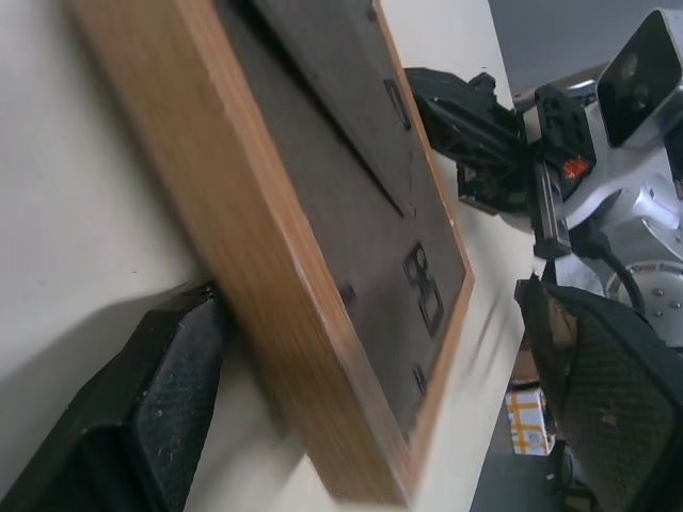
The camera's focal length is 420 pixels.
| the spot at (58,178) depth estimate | 7.2 cm |
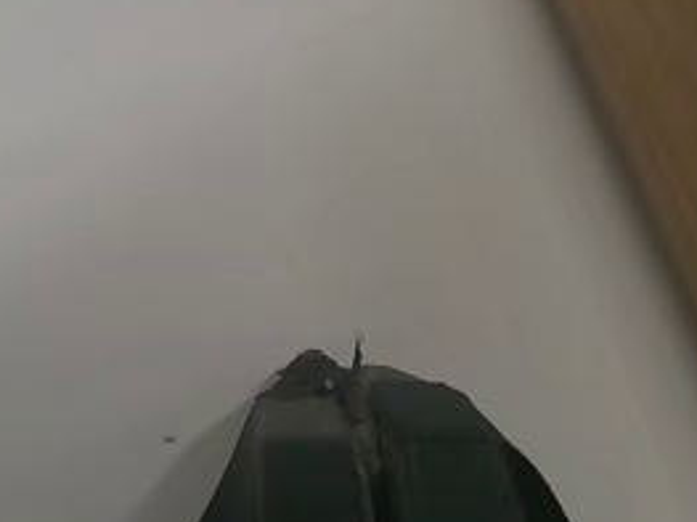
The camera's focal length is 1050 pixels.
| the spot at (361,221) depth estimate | 11.5 cm |
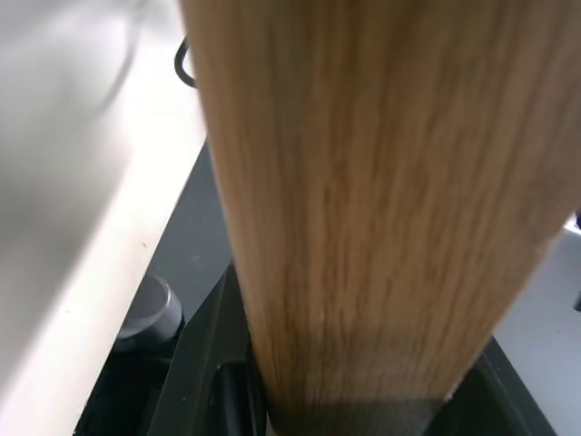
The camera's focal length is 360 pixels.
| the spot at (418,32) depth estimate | 3.6 cm |
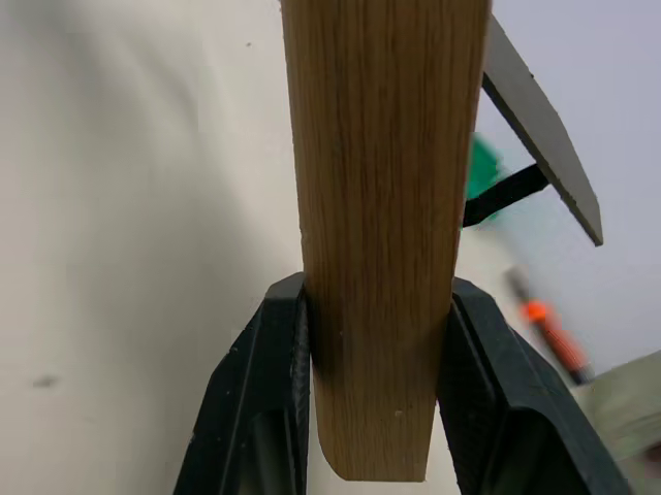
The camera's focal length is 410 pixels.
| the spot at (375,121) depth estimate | 6.3 cm |
